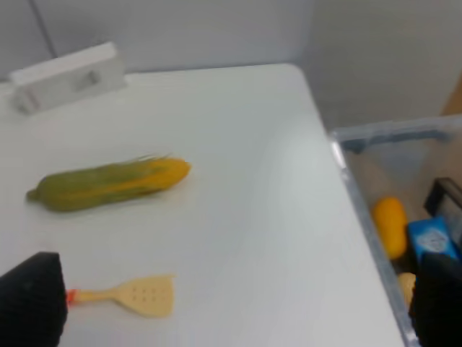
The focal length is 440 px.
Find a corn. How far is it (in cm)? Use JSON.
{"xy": [108, 182], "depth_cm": 54.7}
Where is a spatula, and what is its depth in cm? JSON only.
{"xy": [133, 295], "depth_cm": 50.1}
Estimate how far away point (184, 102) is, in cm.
70.0
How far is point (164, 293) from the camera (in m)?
0.506
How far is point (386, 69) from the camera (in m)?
0.876
